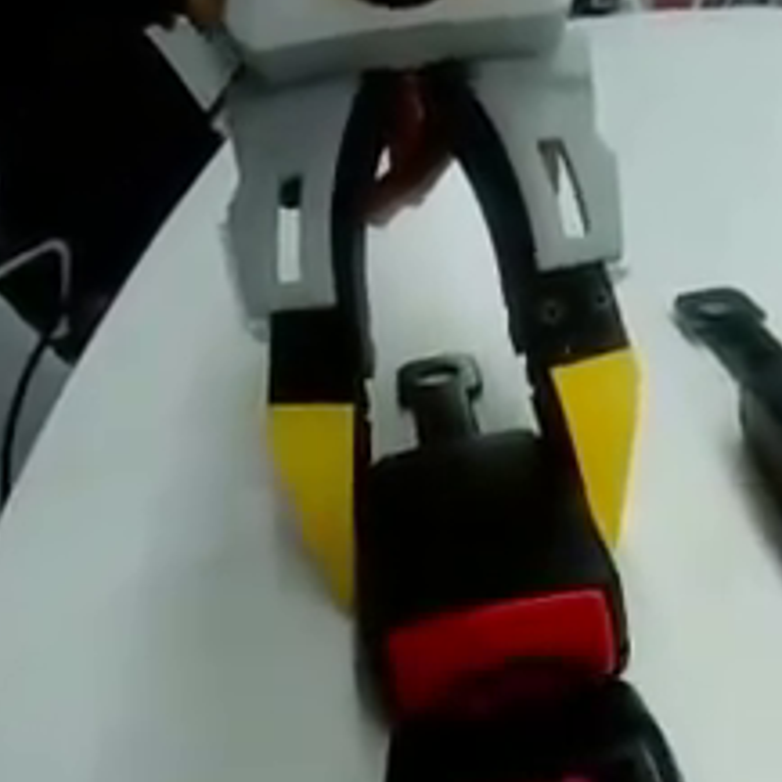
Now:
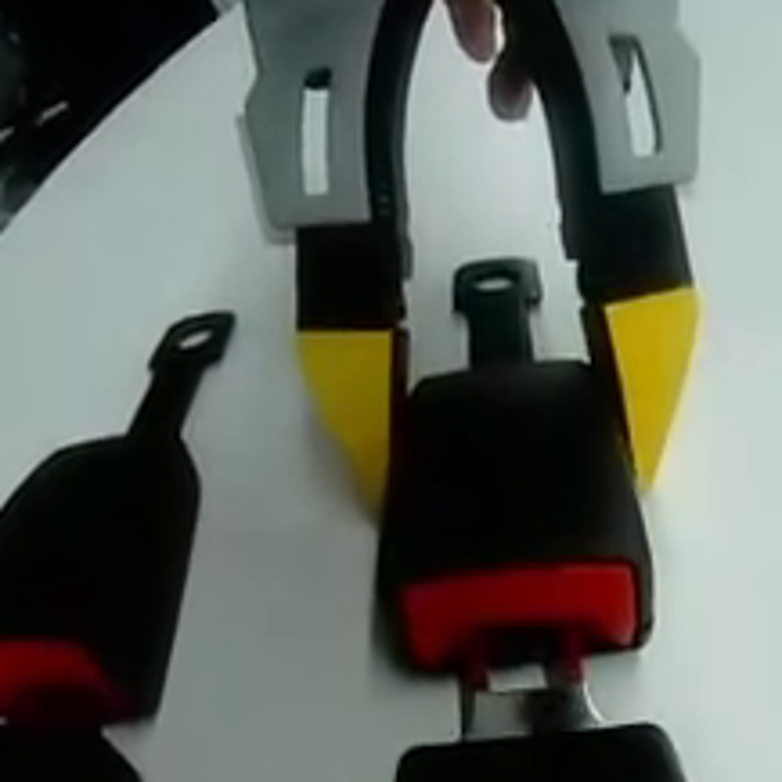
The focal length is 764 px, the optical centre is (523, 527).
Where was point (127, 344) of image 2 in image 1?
hidden
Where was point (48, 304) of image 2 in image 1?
[207, 375]
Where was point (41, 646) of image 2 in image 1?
[515, 626]
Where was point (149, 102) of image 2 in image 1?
[202, 209]
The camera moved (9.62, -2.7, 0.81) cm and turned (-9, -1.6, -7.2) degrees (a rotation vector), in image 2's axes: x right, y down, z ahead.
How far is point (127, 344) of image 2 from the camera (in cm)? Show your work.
In image 1: hidden, so can't triangulate
Depth ≈ 24.5 cm
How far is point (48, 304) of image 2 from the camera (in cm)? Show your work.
In image 1: (207, 375)
Lens distortion: too large to triangulate
Depth ≈ 27.9 cm
